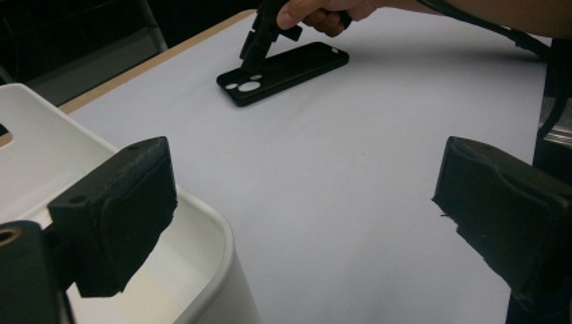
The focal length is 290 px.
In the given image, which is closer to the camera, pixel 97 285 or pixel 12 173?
pixel 97 285

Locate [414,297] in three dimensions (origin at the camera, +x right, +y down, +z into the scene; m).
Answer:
(0.072, 0.076, 0.162)

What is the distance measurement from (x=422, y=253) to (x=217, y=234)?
13.3 centimetres

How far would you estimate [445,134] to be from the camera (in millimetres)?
258

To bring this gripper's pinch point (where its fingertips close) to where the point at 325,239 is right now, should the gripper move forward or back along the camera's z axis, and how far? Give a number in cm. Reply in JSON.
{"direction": "forward", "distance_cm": 8.6}

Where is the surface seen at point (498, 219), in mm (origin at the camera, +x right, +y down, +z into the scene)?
(51, 14, 70)

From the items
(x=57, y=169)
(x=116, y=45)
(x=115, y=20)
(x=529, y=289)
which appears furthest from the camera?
(x=115, y=20)

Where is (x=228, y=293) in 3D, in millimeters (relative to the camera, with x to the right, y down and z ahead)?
(-18, 41, 91)

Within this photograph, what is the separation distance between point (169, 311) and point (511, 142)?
28.5 centimetres

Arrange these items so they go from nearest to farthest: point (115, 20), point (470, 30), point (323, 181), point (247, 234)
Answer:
1. point (247, 234)
2. point (323, 181)
3. point (470, 30)
4. point (115, 20)

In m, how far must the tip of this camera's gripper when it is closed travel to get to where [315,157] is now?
0.150

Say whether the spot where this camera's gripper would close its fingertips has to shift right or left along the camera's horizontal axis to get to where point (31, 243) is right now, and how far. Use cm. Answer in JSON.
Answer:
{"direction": "left", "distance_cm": 5.9}

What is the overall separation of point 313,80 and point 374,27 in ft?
0.599

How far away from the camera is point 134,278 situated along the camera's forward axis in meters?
0.196

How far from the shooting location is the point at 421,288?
0.543ft

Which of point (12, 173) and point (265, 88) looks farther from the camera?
point (265, 88)

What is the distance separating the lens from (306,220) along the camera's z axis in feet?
0.696

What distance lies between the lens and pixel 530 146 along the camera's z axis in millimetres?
234

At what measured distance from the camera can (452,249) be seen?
0.591 feet

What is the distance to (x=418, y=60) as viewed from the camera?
1.206 feet

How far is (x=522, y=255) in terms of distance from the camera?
0.210 feet

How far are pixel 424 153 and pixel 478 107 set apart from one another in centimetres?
9.1

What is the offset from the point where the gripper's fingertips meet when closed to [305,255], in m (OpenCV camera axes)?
(0.003, 0.059, 0.080)

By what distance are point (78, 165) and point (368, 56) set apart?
1.177 feet

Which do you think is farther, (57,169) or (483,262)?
(57,169)

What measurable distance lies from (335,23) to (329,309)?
1.033ft

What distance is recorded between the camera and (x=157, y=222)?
0.275 ft
